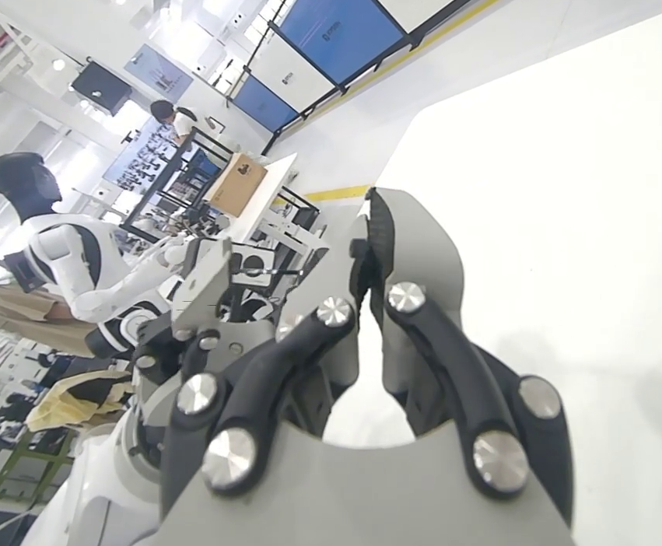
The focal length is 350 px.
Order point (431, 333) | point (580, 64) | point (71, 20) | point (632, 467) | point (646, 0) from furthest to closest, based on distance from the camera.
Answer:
point (71, 20) → point (646, 0) → point (580, 64) → point (632, 467) → point (431, 333)

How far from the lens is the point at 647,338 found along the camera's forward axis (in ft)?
0.665

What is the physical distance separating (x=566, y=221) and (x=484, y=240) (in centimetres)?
9.1

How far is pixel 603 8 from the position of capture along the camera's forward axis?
3.719 feet

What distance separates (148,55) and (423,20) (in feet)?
9.653

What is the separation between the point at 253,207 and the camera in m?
1.724

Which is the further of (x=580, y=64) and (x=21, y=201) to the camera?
(x=21, y=201)

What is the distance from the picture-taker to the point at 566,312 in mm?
254

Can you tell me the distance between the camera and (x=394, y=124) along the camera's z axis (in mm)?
2344

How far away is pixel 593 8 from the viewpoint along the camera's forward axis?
1.179 metres

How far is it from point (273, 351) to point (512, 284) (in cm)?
28.6

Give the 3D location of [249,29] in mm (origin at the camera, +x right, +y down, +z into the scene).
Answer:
(-1135, -3412, 4608)

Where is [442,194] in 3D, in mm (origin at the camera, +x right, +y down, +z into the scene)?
(155, -109, 450)

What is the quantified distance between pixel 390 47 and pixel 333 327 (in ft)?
11.528

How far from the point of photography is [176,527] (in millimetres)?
64

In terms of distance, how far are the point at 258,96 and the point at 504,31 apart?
351.5 cm

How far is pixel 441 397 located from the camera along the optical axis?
77 millimetres

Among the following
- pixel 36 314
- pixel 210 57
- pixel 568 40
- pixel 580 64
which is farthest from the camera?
pixel 210 57

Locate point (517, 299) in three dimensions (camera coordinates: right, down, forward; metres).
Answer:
(0.170, 0.024, 0.295)

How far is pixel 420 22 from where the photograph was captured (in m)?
2.487

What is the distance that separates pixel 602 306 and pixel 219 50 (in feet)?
18.756

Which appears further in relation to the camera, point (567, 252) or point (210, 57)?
point (210, 57)

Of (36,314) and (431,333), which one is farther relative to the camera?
(36,314)
